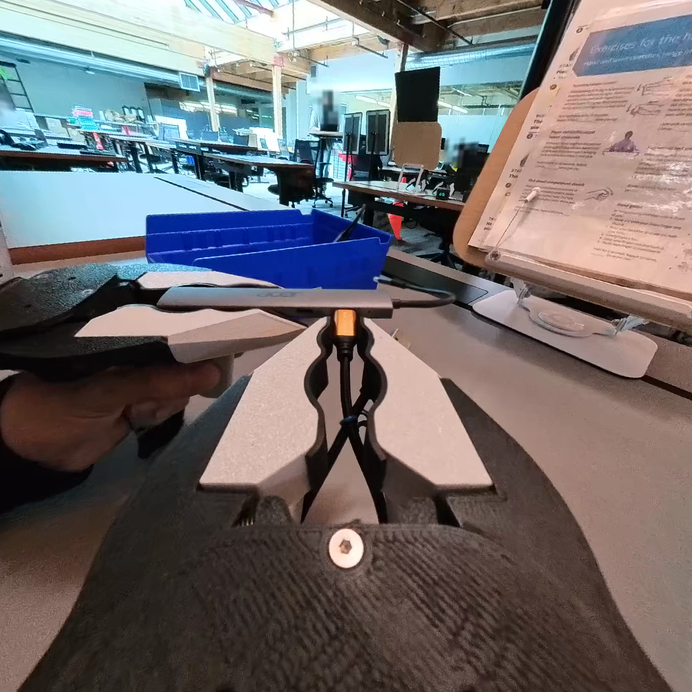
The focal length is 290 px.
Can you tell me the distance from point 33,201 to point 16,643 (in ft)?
3.40

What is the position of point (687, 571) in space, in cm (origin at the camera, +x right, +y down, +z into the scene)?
(21.3, 14.1, 18.1)

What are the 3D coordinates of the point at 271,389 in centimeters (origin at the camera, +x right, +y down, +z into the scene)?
(-2.3, 1.3, 8.9)

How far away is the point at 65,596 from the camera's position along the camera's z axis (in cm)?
14.7

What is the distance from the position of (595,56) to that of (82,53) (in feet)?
24.21

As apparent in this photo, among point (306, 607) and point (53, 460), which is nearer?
point (306, 607)

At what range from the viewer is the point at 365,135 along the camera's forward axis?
8.968 feet

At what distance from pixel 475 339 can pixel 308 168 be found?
362.8 cm

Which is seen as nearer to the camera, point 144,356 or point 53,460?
point 144,356

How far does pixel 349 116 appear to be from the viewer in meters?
2.66

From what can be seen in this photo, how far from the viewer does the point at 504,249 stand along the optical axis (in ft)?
1.19

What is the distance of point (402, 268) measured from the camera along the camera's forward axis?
0.62 metres

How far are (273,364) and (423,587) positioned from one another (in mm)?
72

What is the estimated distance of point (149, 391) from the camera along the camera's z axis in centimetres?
15.3

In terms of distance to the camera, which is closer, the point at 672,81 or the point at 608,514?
the point at 608,514

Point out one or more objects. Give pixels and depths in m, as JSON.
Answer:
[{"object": "orange metal USB plug", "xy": [344, 322], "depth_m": 0.142}, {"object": "grey table", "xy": [524, 412], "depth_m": 0.288}]

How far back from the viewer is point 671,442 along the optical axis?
271mm

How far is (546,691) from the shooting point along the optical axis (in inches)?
1.44
